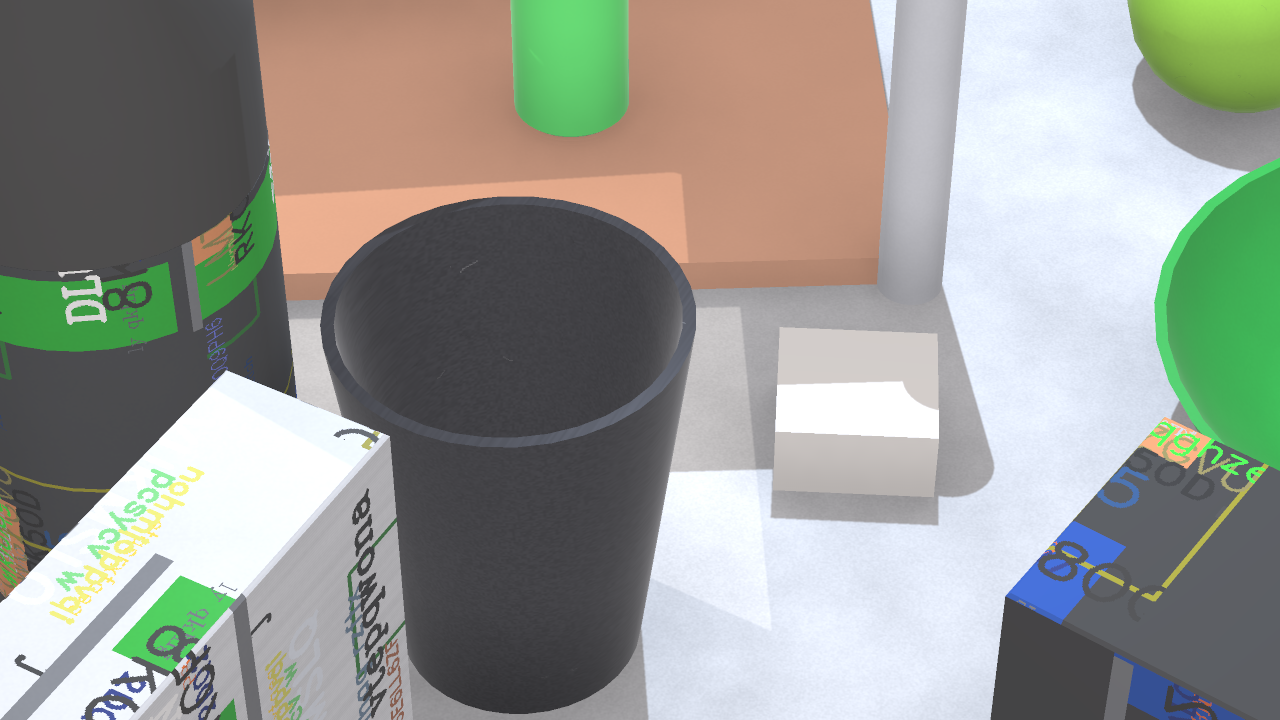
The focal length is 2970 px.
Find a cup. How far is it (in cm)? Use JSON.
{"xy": [518, 360], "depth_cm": 71.0}
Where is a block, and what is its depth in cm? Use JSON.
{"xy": [857, 412], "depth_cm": 74.9}
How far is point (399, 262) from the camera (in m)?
0.682
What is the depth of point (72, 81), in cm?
56.6
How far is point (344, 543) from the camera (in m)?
0.536
